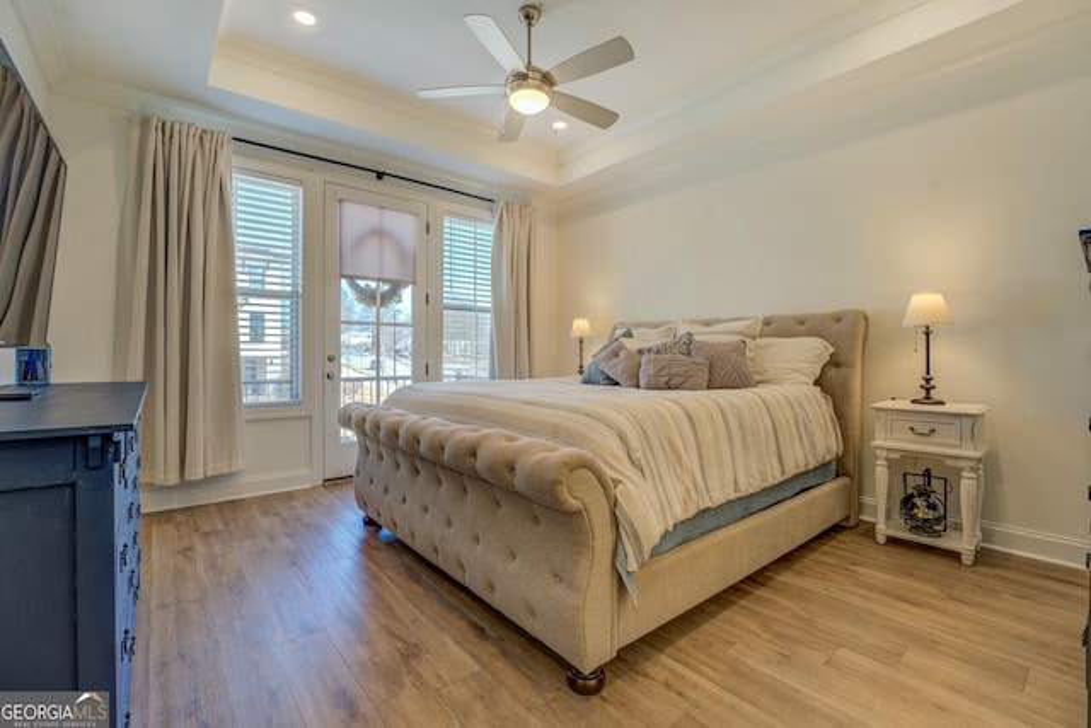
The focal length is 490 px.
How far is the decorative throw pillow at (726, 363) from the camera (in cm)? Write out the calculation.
Opposite edges: (692, 354), (748, 354)
Physical size: about 33.6 cm
Size in the image = 748 - 692 = 56 px
Depth = focal length * physical size / size in the image = 490 * 33.6 / 56 = 294.0 cm
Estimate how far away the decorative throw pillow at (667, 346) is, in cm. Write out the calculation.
Opposite edges: (639, 350), (691, 352)
Physical size: about 32.5 cm
Size in the image = sqrt((691 - 639)^2 + (352 - 350)^2) = 52 px
Depth = focal length * physical size / size in the image = 490 * 32.5 / 52 = 306.2 cm
